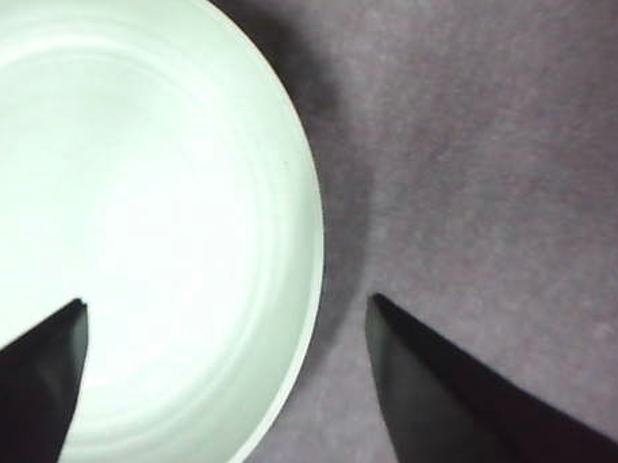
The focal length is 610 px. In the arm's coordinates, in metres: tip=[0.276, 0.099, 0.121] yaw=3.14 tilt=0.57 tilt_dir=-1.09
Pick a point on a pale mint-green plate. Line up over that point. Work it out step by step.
Pale mint-green plate: pixel (52, 214)
Where the gripper would land: (293, 291)
Offset right in the image ≈ -0.095 m
Offset up in the image ≈ 0.026 m
Image right, in the arm's axes = (cos(yaw), sin(yaw)) = (cos(3.14), sin(3.14)) = (-1.000, 0.002)
Image up, in the arm's axes = (-sin(yaw), cos(yaw)) = (-0.002, -1.000)
Move = offset right × image right + offset up × image up = -0.095 × (-1.000, 0.002) + 0.026 × (-0.002, -1.000) = (0.095, -0.026) m
Target = tip + move = (0.276, 0.099) + (0.095, -0.026) = (0.371, 0.073) m
Length of the move = √(0.095² + (-0.026)²) = 0.098 m
Lined up to begin with (within 0.02 m)? 0.098 ≥ 0.02, so no
